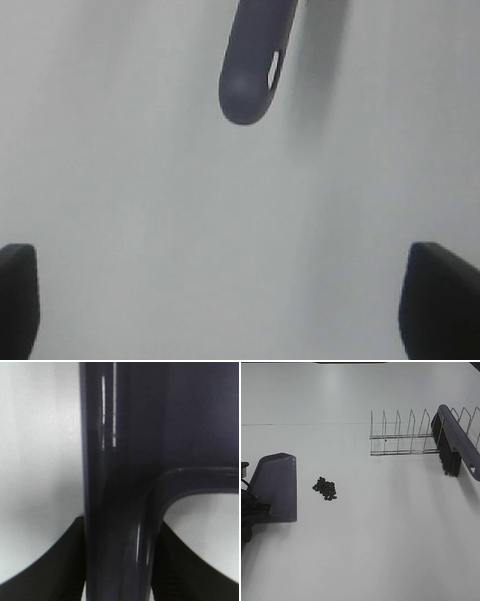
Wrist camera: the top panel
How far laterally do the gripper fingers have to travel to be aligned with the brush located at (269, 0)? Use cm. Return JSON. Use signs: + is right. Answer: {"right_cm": 2.8}
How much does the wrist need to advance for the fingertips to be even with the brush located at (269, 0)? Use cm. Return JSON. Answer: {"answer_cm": 17.8}
